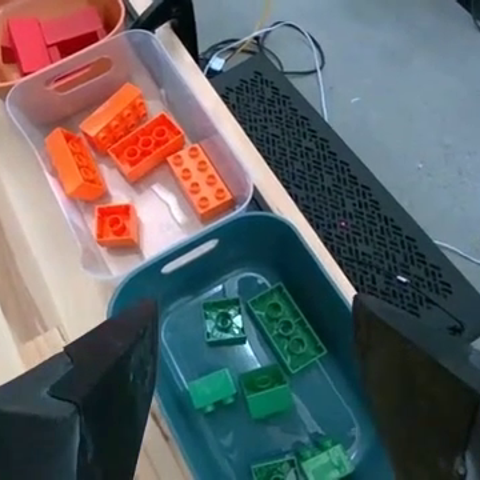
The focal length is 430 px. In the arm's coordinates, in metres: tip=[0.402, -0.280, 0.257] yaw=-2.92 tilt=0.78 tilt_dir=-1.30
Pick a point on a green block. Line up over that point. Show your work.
Green block: pixel (291, 335)
Going straight down, the gripper lands at: (238, 394)
Offset right in the picture ~ 0.043 m
Offset up in the picture ~ 0.045 m
Picture right, in the arm's axes = (cos(yaw), sin(yaw)) = (cos(-2.92), sin(-2.92)) = (-0.976, -0.220)
Picture up, in the arm's axes = (-sin(yaw), cos(yaw)) = (0.220, -0.976)
Move = offset right * picture right + offset up * picture up = 0.043 * (-0.976, -0.220) + 0.045 * (0.220, -0.976) = (-0.032, -0.053) m
Target = tip + move = (0.402, -0.280) + (-0.032, -0.053) = (0.370, -0.333) m
Length of the move = sqrt((-0.032)**2 + (-0.053)**2) = 0.062 m
Lined up before the move (within 0.02 m)? 0.062 >= 0.02, so no
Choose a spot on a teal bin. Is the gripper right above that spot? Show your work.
Teal bin: pixel (250, 255)
Going straight down, the gripper lands at: (238, 394)
Offset right in the picture ~ 0.012 m
Offset up in the picture ~ 0.108 m
Picture right, in the arm's axes = (cos(yaw), sin(yaw)) = (cos(-2.92), sin(-2.92)) = (-0.976, -0.220)
Picture up, in the arm's axes = (-sin(yaw), cos(yaw)) = (0.220, -0.976)
Move = offset right * picture right + offset up * picture up = 0.012 * (-0.976, -0.220) + 0.108 * (0.220, -0.976) = (0.012, -0.108) m
Target = tip + move = (0.402, -0.280) + (0.012, -0.108) = (0.414, -0.388) m
Length of the move = sqrt(0.012**2 + (-0.108)**2) = 0.109 m
Lined up (within 0.02 m)? 0.109 >= 0.02, so no
